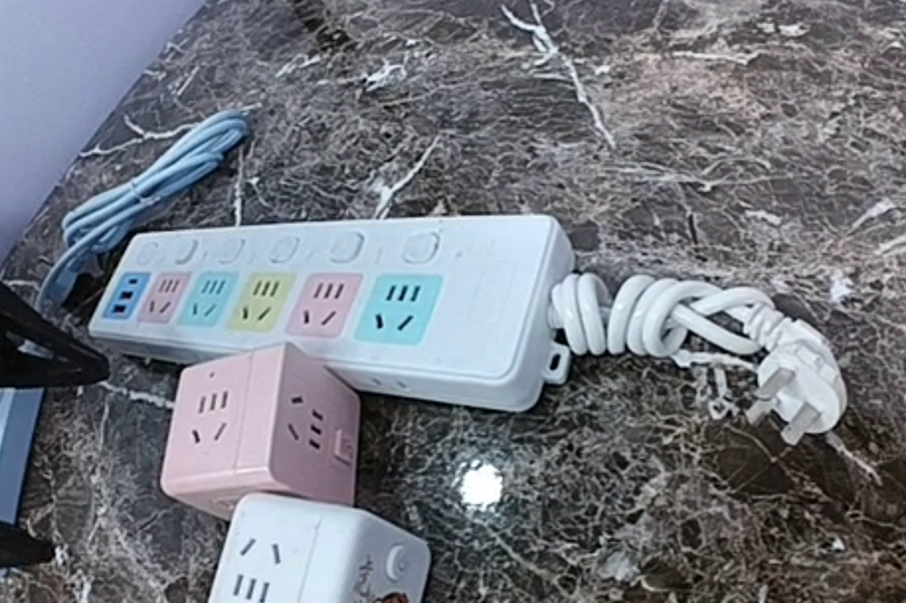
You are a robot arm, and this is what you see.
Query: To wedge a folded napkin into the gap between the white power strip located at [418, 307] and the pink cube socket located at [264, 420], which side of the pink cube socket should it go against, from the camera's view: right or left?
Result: right
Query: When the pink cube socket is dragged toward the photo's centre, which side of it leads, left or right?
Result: right
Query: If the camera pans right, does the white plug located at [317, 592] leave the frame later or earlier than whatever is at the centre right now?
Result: earlier
